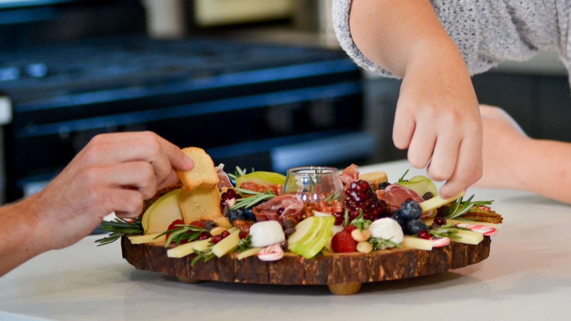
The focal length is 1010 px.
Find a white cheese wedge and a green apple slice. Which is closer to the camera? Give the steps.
White cheese wedge: at (188, 248), depth: about 112.9 cm
Green apple slice: at (261, 178), depth: about 131.0 cm
Depths: 112.9 < 131.0
Closer: white cheese wedge
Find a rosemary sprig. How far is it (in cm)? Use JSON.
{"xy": [182, 233], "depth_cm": 116.5}
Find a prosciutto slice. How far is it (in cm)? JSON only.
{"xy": [279, 203], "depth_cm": 116.7}
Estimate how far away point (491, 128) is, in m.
1.640
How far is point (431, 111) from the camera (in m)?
1.043
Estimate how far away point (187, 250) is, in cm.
112.9
